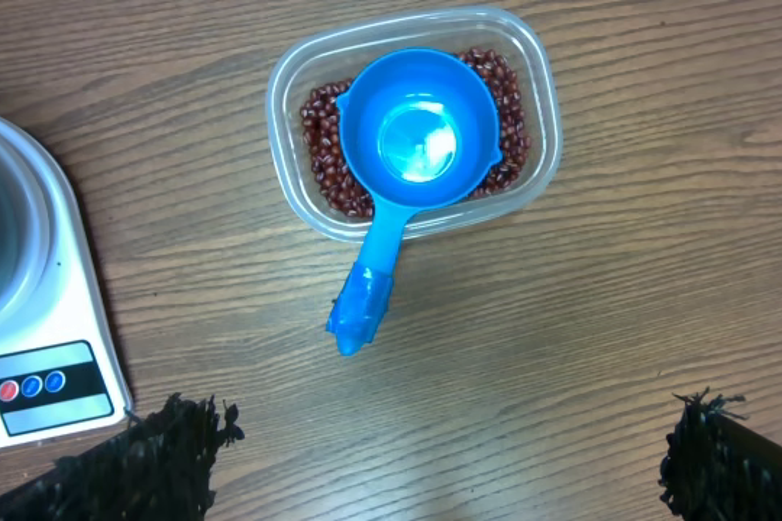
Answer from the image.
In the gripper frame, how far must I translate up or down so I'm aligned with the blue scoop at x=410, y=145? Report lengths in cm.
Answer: Up 1.2 cm.
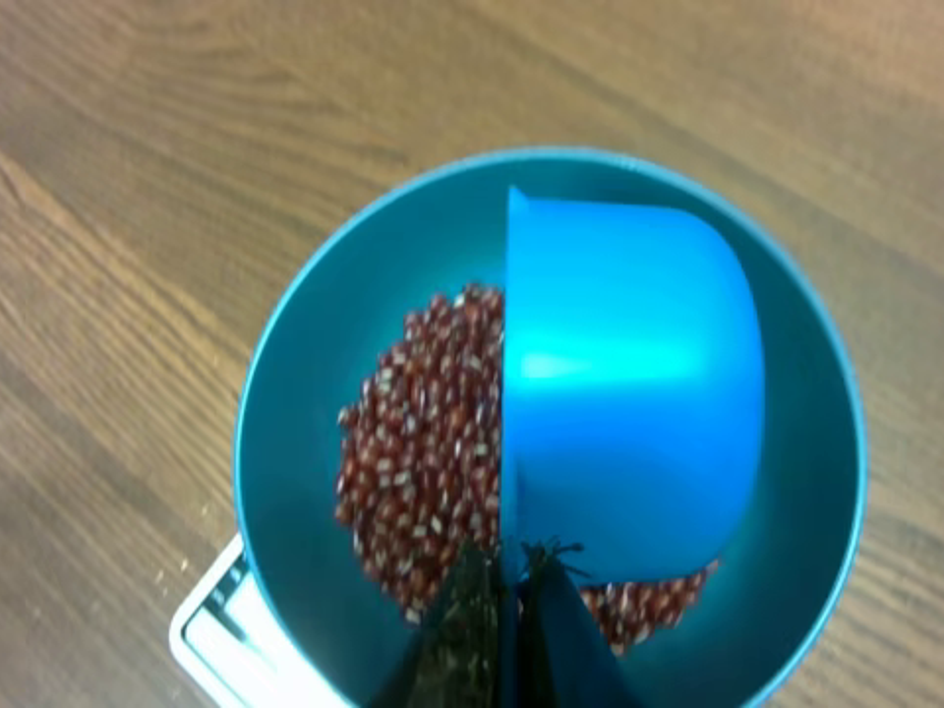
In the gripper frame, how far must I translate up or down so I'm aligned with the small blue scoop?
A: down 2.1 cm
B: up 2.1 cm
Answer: B
